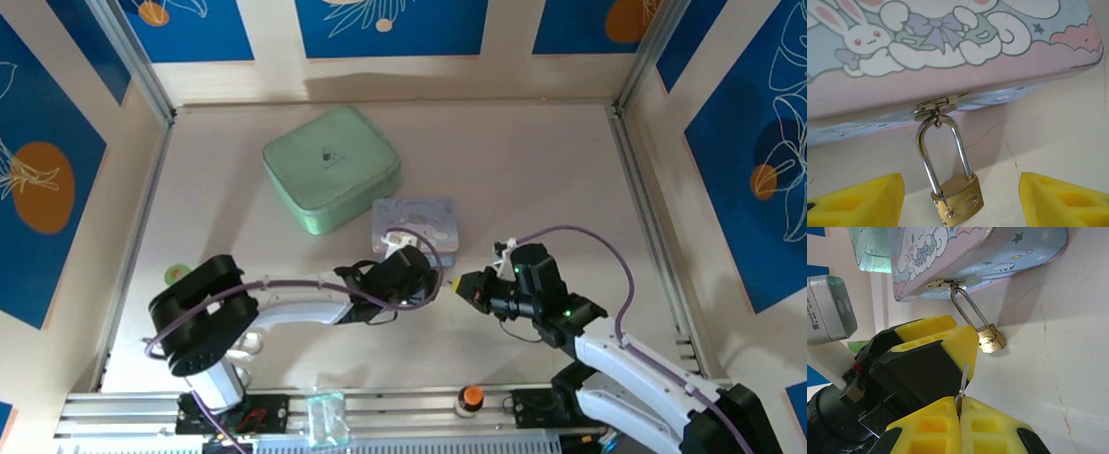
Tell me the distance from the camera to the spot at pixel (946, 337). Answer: about 5.0 inches
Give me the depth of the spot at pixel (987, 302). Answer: about 7.9 inches
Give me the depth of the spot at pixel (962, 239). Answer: about 4.4 inches
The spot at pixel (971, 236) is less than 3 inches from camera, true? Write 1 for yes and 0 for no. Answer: 0
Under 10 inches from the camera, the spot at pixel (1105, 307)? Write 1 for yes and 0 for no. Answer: 1
